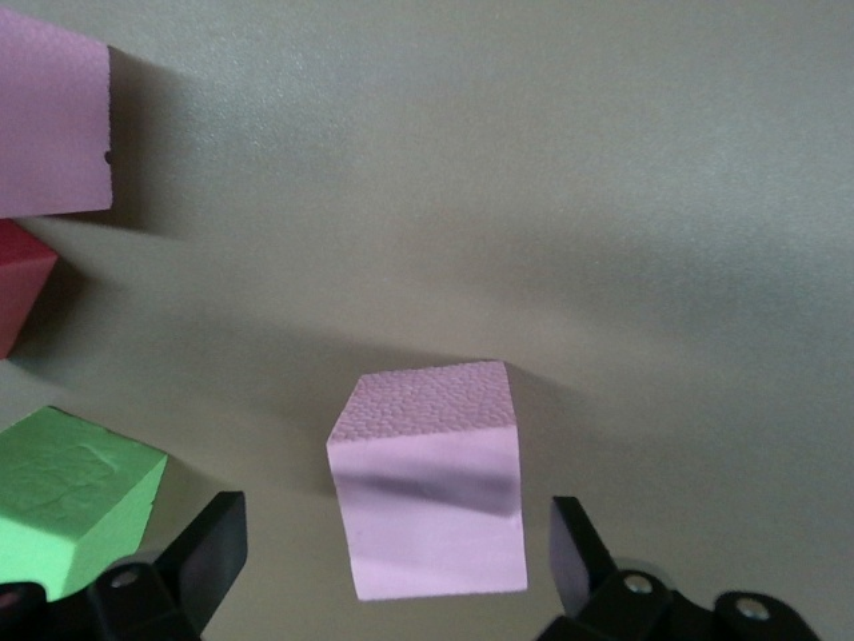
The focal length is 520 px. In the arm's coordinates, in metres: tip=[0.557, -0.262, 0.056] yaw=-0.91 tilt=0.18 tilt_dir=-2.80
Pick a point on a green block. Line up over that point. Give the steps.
Green block: pixel (78, 484)
Where the gripper would land: (398, 521)
Gap right in the picture ≈ -0.132 m
Gap up in the picture ≈ -0.009 m, ignoring height (the point only appears above the landing spot because of the viewpoint)
Picture right, in the arm's axes = (cos(yaw), sin(yaw)) = (cos(-0.91), sin(-0.91)) = (0.614, -0.790)
Picture up, in the arm's axes = (-sin(yaw), cos(yaw)) = (0.790, 0.614)
Move = gap right · picture right + gap up · picture up = -0.132 · (0.614, -0.790) + (-0.009) · (0.790, 0.614) = (-0.088, 0.099) m
Target = tip + move = (0.557, -0.262) + (-0.088, 0.099) = (0.469, -0.163) m
Distance to move = √((-0.088)² + 0.099²) = 0.132 m
Already lined up (within 0.02 m)? 0.132 ≥ 0.02, so no
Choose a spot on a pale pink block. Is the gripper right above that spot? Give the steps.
Pale pink block: pixel (55, 70)
Where the gripper would land: (398, 521)
Gap right in the picture ≈ -0.113 m
Gap up in the picture ≈ 0.142 m
Picture right, in the arm's axes = (cos(yaw), sin(yaw)) = (cos(-0.91), sin(-0.91)) = (0.614, -0.790)
Picture up, in the arm's axes = (-sin(yaw), cos(yaw)) = (0.790, 0.614)
Move = gap right · picture right + gap up · picture up = -0.113 · (0.614, -0.790) + 0.142 · (0.790, 0.614) = (0.043, 0.176) m
Target = tip + move = (0.557, -0.262) + (0.043, 0.176) = (0.600, -0.086) m
Distance to move = √(0.043² + 0.176²) = 0.181 m
Lined up (within 0.02 m)? 0.181 ≥ 0.02, so no
